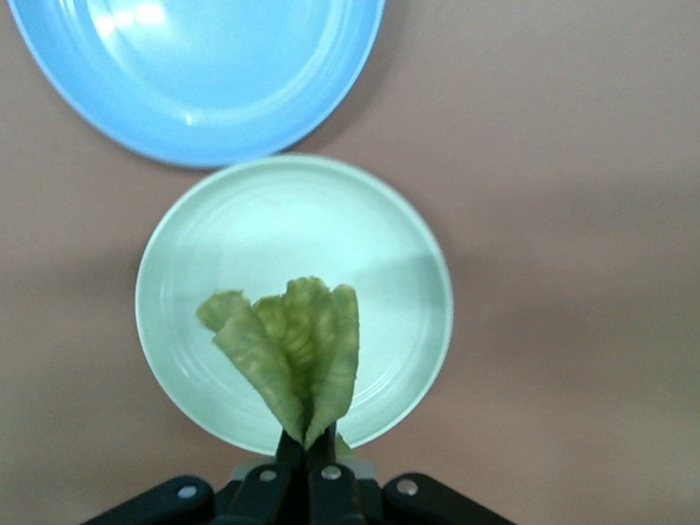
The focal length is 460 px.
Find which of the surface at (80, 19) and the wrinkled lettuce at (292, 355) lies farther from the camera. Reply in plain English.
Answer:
As for the surface at (80, 19) and the wrinkled lettuce at (292, 355), the farther away is the surface at (80, 19).
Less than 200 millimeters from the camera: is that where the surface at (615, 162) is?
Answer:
No.
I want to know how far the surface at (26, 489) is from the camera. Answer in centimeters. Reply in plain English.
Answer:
The camera sees the surface at (26, 489) at a depth of 36.4 centimeters.
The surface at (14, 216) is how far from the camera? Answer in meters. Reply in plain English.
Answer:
The distance between the lens and the surface at (14, 216) is 0.309 meters.
